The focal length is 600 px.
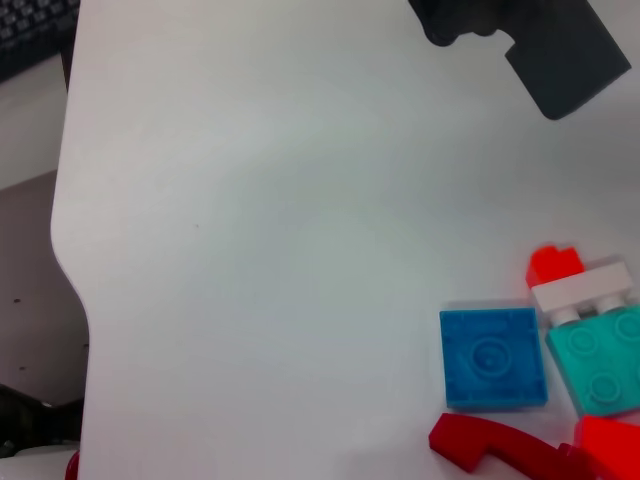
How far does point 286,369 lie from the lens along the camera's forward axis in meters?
0.226

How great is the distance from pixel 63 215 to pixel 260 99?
105 mm

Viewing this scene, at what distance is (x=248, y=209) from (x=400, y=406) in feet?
0.346

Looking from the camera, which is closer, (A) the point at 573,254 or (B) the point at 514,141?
(A) the point at 573,254

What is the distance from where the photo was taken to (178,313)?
245 mm

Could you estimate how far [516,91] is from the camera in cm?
26.4

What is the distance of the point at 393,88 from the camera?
0.277 m

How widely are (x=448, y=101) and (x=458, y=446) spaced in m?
0.148

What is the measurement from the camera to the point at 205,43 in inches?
12.31

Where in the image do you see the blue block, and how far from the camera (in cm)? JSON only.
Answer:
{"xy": [495, 358], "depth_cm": 20.3}

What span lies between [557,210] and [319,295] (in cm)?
9.8

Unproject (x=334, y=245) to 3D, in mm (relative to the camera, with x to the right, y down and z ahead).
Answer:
(3, 1, 246)

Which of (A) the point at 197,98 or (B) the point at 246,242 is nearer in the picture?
(B) the point at 246,242

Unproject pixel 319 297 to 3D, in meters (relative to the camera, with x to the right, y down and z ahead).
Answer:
(-0.003, 0.021, 0.237)

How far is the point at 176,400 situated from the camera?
0.227m

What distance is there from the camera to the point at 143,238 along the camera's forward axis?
265mm

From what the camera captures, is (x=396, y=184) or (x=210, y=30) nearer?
(x=396, y=184)

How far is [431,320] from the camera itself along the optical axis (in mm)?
225
